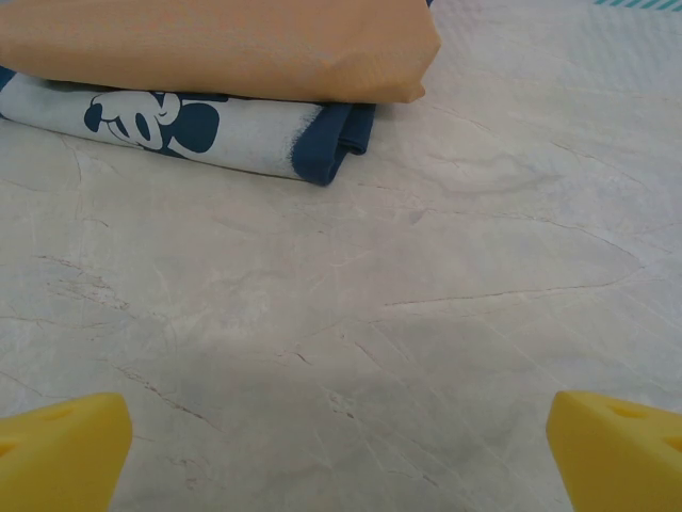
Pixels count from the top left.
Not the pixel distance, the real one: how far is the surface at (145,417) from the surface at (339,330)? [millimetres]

75 mm.

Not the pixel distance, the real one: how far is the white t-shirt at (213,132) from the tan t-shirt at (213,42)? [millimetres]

40 mm.

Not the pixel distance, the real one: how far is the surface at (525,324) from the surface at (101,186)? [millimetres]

211 mm.

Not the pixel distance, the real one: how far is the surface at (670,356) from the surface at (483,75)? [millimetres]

206 mm.

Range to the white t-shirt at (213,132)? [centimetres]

20.2 cm.

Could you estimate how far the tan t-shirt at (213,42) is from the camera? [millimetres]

189 mm.

